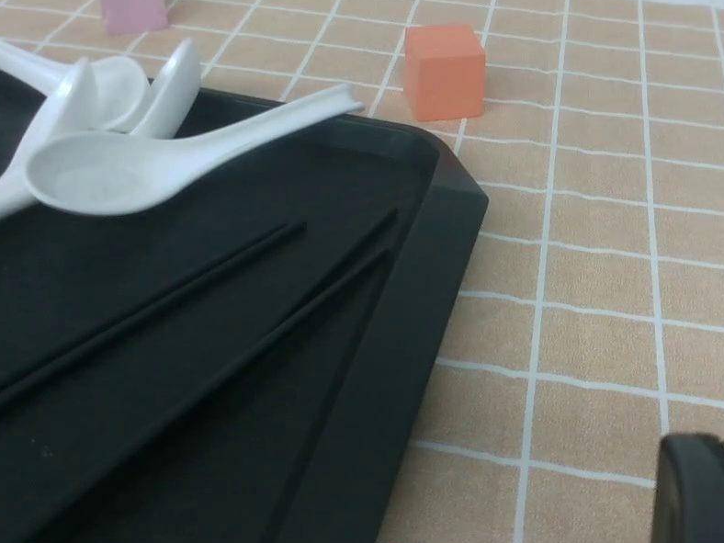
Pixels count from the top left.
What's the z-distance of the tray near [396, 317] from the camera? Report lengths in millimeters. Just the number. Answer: 294
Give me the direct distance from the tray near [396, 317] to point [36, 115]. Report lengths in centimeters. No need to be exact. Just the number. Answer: 20
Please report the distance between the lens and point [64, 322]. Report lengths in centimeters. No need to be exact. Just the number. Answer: 32
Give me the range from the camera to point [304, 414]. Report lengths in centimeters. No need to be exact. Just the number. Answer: 29
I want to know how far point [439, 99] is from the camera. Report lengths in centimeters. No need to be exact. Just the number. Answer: 42
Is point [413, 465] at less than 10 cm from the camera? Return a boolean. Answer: False
